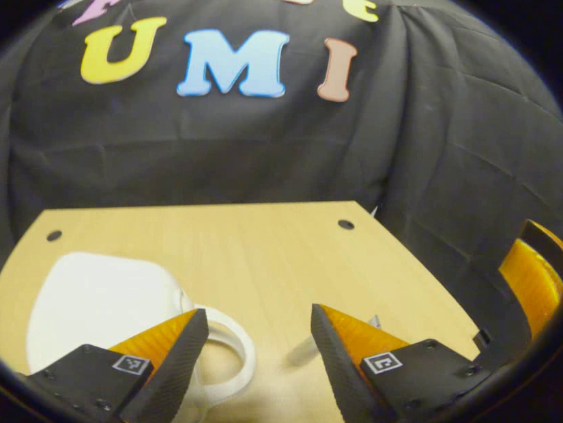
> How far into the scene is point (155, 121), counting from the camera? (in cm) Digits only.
66.2
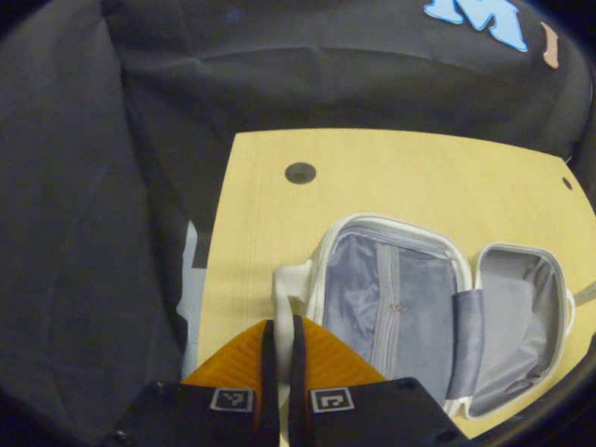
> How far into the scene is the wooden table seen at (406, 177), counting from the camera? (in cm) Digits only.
49.1
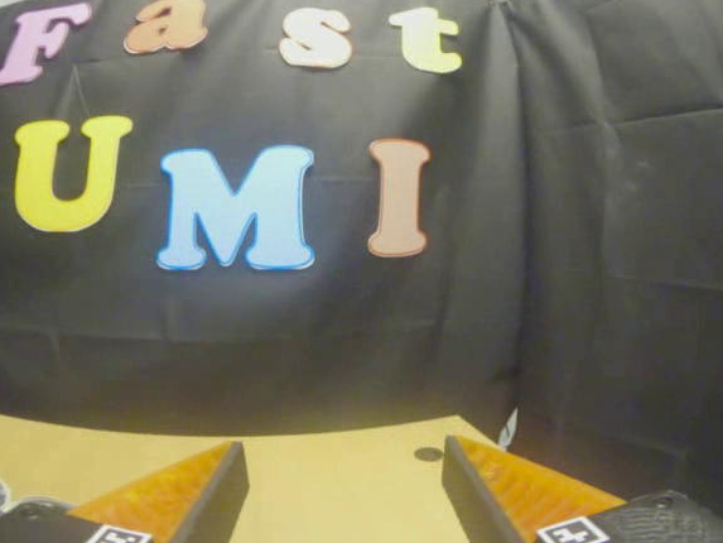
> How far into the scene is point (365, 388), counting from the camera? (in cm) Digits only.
86.3
